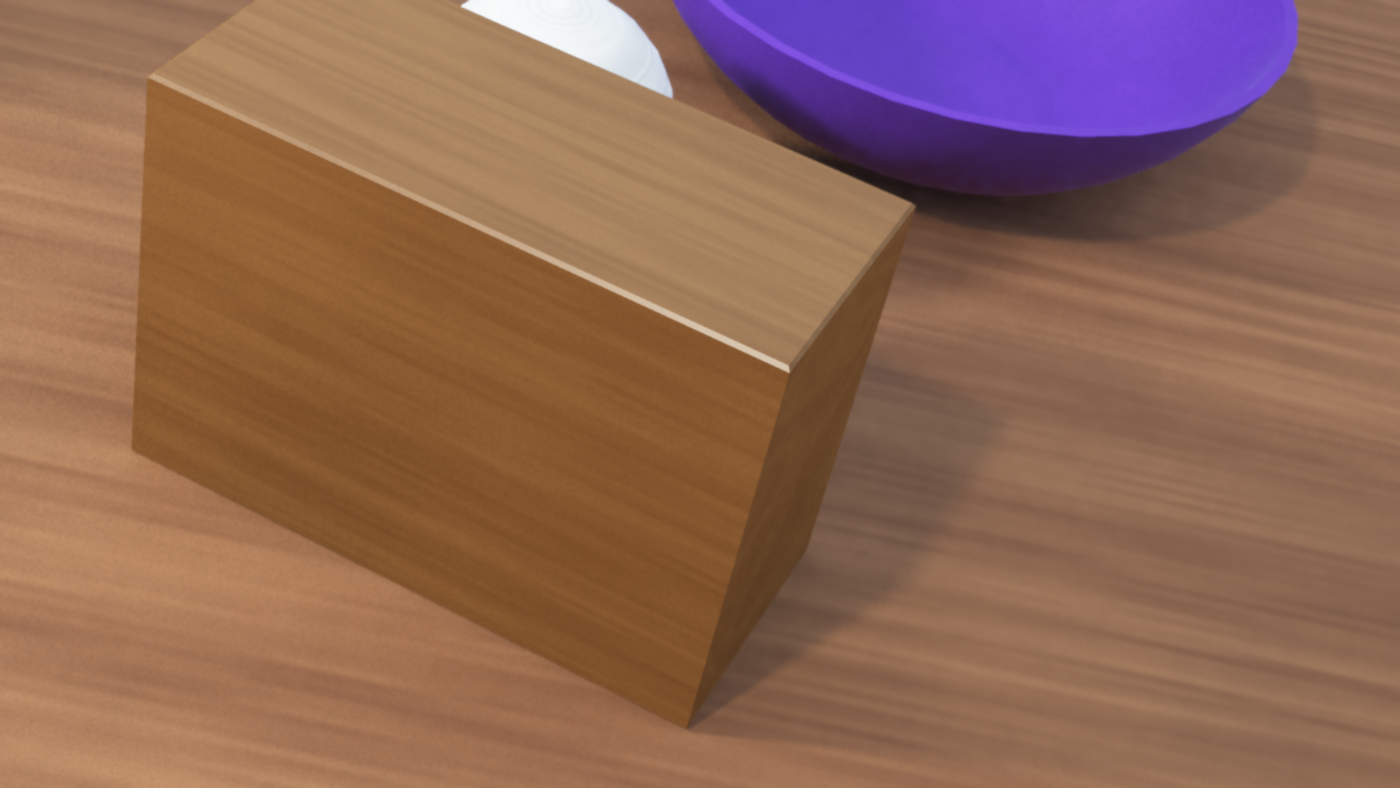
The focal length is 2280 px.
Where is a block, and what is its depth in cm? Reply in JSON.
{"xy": [502, 327], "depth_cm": 36.6}
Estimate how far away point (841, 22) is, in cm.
58.2
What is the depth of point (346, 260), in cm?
37.3
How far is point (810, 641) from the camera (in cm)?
42.2
